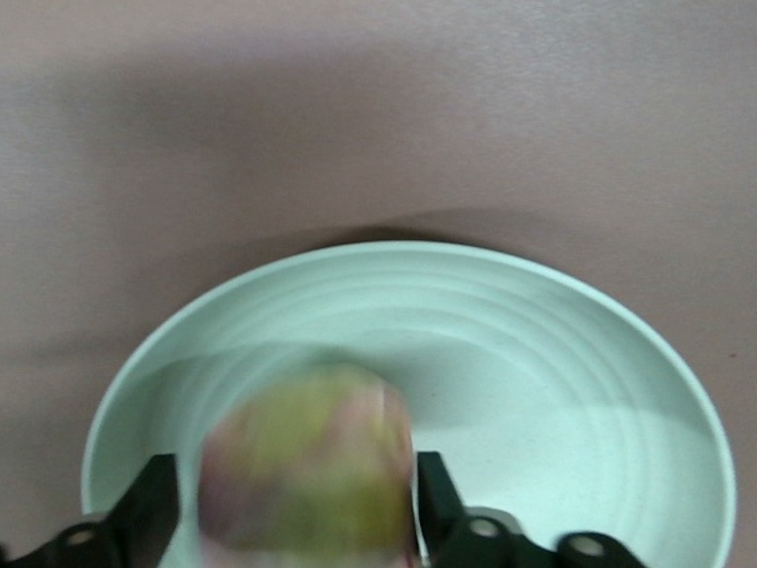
camera to the pale green plate at (567,419) distance pls
Report lengths in metres. No need to be exact. Answer: 0.19 metres
need to line up on the pale green plate at (567,419), how much each way
Report lengths in metres. No need to be exact. Answer: right: 0.10 metres / up: 0.01 metres
